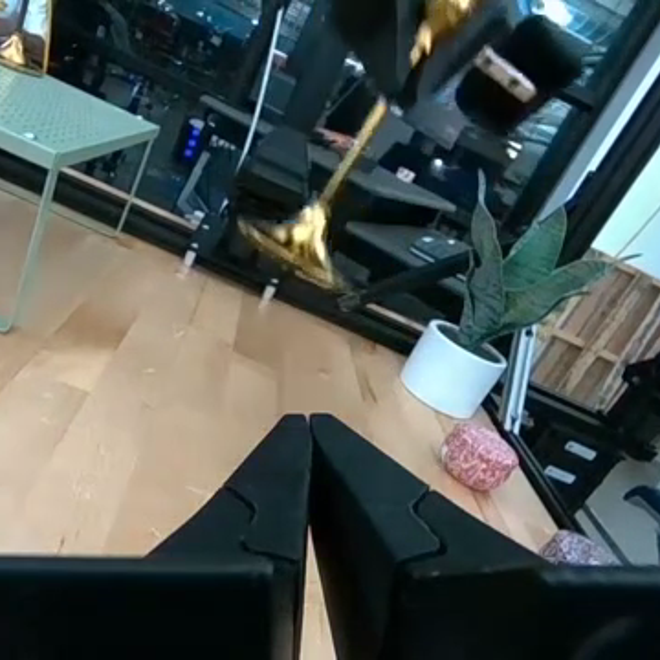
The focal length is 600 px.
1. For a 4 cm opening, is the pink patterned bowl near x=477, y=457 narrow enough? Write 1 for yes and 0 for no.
0
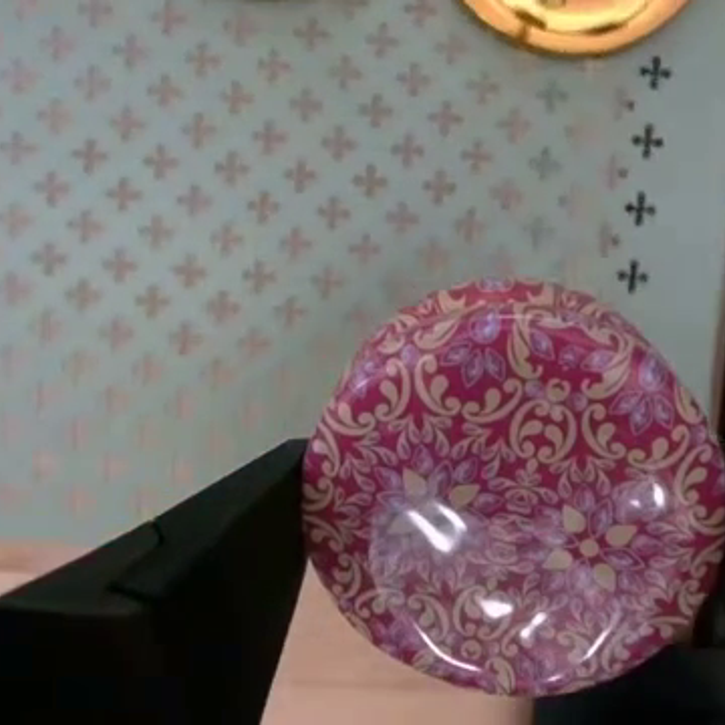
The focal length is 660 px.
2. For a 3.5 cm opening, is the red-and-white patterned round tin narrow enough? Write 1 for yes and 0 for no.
0
